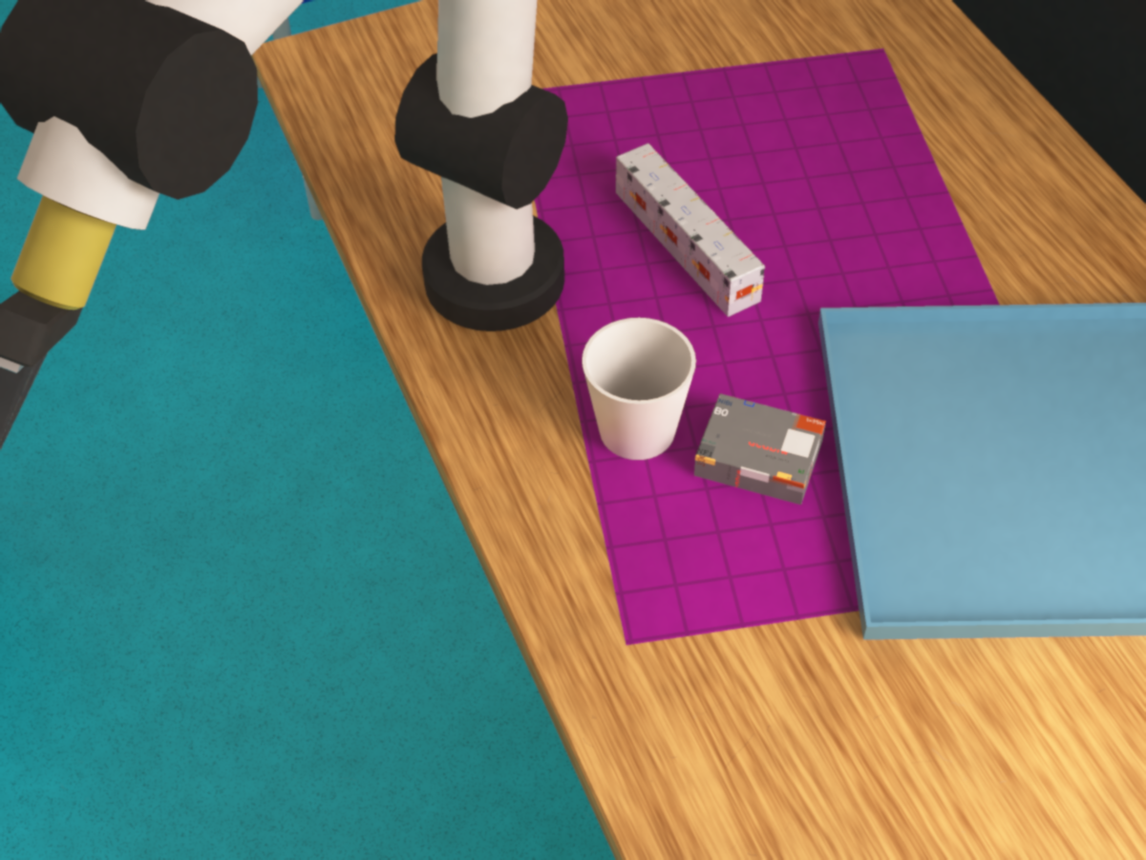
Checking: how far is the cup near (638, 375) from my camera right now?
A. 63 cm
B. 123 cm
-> B
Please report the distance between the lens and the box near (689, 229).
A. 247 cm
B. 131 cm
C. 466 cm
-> B
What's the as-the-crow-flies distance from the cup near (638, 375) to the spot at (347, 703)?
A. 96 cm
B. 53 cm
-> A
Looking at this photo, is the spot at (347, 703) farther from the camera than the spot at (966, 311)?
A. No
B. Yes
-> B
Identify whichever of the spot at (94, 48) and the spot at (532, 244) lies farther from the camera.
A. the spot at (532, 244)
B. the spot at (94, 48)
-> A
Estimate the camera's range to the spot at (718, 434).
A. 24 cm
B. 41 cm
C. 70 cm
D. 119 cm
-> D
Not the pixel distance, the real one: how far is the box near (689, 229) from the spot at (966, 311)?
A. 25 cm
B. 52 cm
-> A
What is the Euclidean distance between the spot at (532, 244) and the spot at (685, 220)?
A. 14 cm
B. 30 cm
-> A
